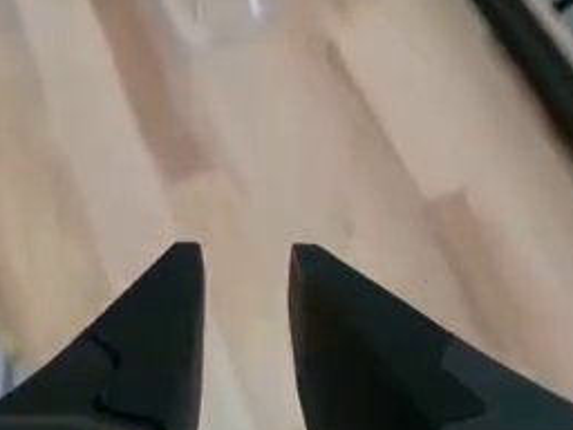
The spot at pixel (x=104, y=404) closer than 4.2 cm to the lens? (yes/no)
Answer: no
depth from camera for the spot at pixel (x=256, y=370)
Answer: about 36.3 cm
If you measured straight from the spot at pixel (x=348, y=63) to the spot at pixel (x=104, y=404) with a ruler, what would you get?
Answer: about 39.8 cm
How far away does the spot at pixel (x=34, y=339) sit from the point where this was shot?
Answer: about 35.1 cm
